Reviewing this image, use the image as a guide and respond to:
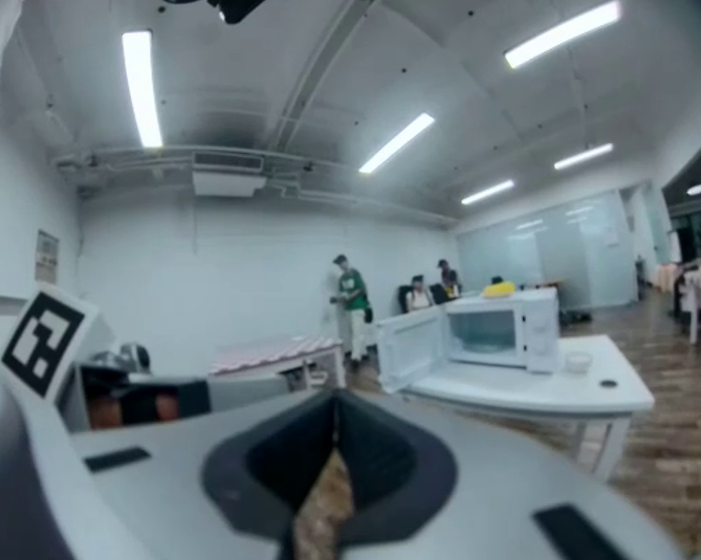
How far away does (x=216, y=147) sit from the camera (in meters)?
1.921

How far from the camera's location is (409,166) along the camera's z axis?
4.335 m

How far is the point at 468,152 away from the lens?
3.888 metres

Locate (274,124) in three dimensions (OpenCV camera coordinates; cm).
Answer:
(-93.1, -200.2, 223.2)

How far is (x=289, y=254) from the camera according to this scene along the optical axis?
3.386m

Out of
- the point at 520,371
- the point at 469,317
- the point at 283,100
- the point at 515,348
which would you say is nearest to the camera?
the point at 520,371

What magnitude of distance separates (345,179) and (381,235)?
1.412 metres

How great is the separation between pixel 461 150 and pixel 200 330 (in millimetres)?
5794

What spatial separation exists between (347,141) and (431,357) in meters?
3.671

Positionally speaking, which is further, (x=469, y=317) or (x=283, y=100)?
(x=283, y=100)

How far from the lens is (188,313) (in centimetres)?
241.9

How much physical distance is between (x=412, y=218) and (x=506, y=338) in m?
4.926

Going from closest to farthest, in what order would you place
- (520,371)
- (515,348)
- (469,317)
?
(520,371), (515,348), (469,317)

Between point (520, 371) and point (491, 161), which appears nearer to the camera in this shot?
point (520, 371)

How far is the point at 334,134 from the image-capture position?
9.937 ft

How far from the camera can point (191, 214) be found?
2596 mm

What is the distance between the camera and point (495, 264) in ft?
16.560

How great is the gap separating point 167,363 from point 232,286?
1453 millimetres

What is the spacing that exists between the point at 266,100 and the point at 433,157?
3545mm

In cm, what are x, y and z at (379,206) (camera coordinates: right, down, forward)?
(62.0, -158.0, 437.8)

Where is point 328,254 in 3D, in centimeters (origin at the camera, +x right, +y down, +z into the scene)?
(-38.9, -45.9, 378.1)

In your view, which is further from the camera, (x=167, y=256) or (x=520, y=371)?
(x=167, y=256)

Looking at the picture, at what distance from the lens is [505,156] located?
3787mm
